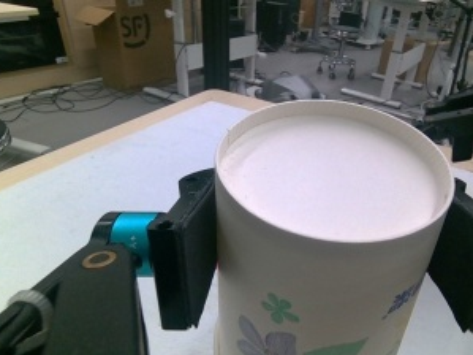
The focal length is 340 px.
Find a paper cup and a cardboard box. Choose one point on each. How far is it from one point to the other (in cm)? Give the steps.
Paper cup: at (336, 179), depth: about 8.6 cm
Cardboard box: at (132, 24), depth: about 226.5 cm
Difference across the image: about 151.0 cm
Depth difference = 226.5 - 8.6 = 217.9 cm
Distance = sqrt(difference across the image^2 + depth difference^2) = sqrt(151.0^2 + 217.9^2) = 265.1 cm
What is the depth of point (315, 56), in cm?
399.3
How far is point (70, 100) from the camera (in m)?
2.241
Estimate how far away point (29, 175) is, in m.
0.404
